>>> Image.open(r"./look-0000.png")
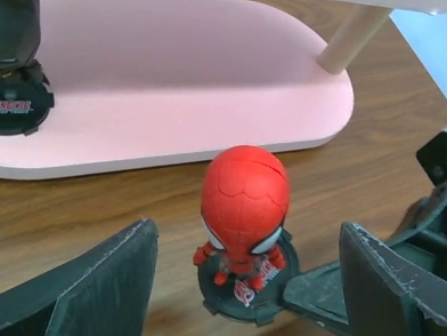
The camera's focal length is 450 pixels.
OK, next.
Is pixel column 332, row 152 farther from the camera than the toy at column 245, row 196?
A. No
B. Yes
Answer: B. Yes
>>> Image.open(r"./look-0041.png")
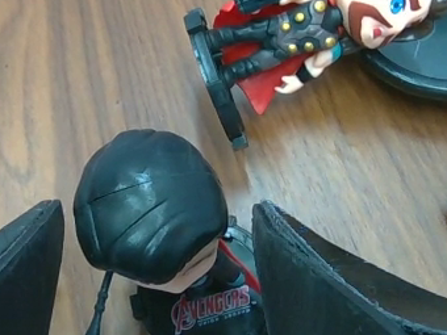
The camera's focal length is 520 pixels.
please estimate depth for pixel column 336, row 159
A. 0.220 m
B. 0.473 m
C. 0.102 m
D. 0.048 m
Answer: A. 0.220 m
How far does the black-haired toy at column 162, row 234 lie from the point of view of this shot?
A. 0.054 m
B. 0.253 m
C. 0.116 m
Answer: C. 0.116 m
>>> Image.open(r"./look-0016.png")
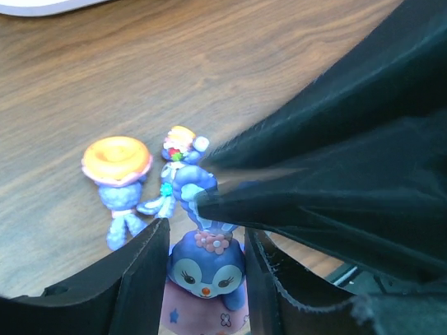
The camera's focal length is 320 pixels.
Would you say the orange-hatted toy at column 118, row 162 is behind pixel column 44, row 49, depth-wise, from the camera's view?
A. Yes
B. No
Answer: B. No
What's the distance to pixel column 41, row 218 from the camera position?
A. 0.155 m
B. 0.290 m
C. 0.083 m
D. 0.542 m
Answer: B. 0.290 m
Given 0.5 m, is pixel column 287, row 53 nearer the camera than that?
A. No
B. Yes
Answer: B. Yes
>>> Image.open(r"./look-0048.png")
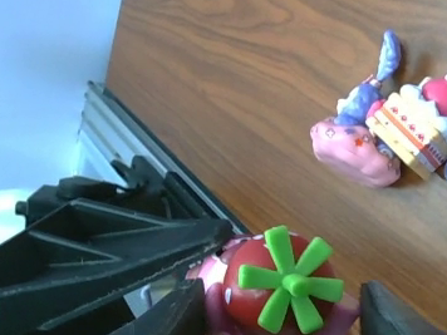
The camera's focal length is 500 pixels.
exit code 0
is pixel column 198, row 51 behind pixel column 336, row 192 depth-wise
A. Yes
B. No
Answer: A. Yes
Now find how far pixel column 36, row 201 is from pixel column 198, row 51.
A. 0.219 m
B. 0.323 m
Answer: A. 0.219 m
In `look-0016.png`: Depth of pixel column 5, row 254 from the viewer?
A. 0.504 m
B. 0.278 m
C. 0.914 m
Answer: B. 0.278 m
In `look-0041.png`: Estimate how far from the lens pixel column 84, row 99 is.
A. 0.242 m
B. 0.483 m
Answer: A. 0.242 m
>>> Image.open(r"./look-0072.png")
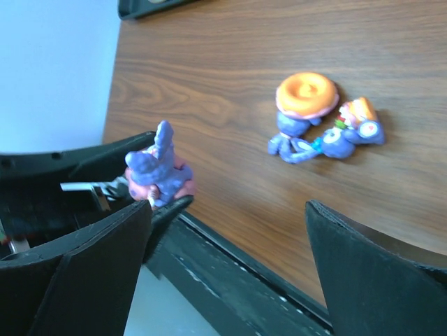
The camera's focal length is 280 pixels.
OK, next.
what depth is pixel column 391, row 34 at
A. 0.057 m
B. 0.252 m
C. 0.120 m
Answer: B. 0.252 m
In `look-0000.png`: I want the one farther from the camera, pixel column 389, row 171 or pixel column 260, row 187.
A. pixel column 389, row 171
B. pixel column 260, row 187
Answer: A. pixel column 389, row 171
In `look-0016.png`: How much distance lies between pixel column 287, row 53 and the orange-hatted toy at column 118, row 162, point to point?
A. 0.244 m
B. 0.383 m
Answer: A. 0.244 m
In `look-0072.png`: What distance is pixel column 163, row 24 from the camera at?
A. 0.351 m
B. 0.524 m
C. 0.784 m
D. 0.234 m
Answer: B. 0.524 m
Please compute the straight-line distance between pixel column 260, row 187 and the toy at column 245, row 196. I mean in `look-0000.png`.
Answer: 0.006 m
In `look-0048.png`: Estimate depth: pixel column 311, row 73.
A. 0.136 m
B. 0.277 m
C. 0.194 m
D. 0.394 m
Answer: D. 0.394 m
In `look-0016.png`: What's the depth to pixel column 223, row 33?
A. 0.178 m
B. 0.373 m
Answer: B. 0.373 m
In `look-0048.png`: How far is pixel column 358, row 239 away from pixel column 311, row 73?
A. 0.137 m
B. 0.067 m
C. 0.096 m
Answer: A. 0.137 m
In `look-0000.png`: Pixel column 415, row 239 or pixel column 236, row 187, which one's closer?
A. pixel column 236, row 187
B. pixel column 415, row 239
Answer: A. pixel column 236, row 187
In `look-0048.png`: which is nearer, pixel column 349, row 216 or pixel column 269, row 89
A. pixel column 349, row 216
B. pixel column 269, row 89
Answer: A. pixel column 349, row 216
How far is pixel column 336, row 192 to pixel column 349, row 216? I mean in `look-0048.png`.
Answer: 0.022 m
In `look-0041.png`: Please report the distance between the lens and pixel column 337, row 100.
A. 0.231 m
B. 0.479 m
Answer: A. 0.231 m
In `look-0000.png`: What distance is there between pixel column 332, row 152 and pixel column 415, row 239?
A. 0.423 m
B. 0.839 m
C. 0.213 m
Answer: C. 0.213 m
